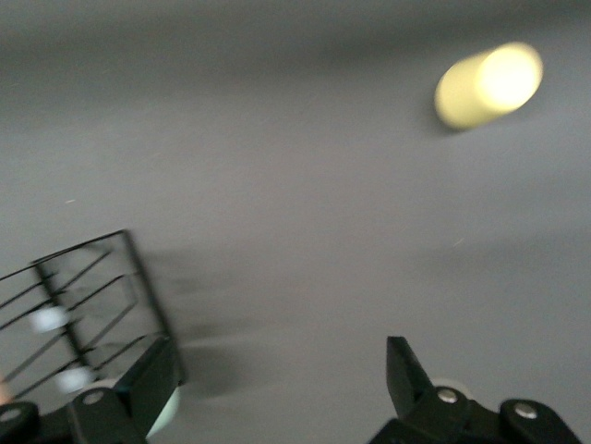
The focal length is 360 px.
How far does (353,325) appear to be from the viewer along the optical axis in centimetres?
47.2

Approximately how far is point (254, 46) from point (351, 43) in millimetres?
111

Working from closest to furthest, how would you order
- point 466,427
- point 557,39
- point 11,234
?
point 466,427 → point 557,39 → point 11,234

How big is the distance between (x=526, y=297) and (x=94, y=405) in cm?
50.6

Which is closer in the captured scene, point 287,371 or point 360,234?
point 360,234

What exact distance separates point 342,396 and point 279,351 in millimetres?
110

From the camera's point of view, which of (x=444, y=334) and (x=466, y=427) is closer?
(x=466, y=427)

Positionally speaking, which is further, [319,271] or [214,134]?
[319,271]

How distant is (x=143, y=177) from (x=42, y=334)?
0.874 ft

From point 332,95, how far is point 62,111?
12.88 inches

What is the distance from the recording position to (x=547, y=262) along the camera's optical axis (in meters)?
0.449

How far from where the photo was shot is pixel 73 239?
0.459 meters

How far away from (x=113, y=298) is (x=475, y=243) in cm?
47.6

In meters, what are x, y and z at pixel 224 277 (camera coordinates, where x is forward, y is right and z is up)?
(0.464, -0.095, -0.070)

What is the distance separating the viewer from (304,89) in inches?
16.43

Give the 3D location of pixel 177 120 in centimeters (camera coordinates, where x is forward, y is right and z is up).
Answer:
(42.8, -14.4, 12.3)

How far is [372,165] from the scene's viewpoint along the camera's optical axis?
432mm

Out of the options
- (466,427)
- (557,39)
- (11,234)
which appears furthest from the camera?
(11,234)

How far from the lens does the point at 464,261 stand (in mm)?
452

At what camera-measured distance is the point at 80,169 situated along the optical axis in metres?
0.442

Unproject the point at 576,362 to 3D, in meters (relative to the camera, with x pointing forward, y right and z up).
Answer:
(0.475, 0.374, -0.186)

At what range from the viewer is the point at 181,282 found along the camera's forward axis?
0.467 metres

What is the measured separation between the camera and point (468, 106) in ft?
1.214
